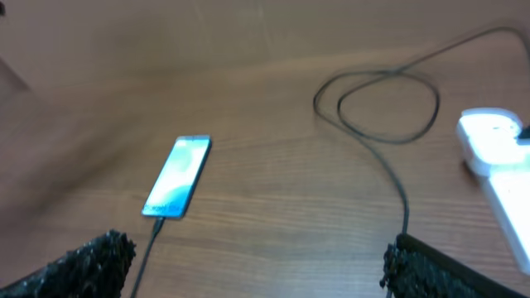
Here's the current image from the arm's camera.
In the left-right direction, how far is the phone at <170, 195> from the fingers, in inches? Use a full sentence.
Lining my fingers up with the phone at <170, 195> takes a sideways move of 5.8 in left.
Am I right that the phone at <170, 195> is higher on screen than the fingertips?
Yes.
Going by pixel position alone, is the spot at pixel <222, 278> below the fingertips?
Yes.
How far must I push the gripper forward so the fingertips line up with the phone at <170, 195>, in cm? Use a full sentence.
Projected onto the approach axis, the distance from the fingertips to the phone at <170, 195> comes to 28.2 cm.
